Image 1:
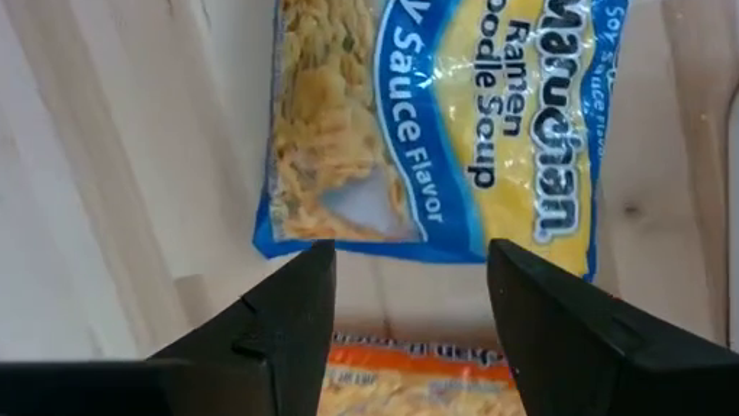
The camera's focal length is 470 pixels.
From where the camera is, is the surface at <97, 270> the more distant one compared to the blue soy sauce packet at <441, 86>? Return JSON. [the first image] {"result": true}
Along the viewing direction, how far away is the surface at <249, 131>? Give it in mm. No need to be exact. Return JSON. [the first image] {"result_mm": 184}
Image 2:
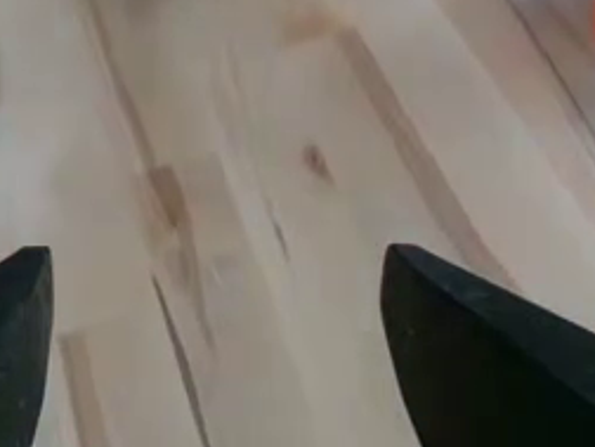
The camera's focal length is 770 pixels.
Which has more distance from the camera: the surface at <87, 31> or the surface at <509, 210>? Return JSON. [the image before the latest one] {"result": "surface at <87, 31>"}
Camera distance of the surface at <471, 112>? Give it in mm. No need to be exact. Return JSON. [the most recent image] {"result_mm": 361}
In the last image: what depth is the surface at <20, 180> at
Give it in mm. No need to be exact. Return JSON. {"result_mm": 335}
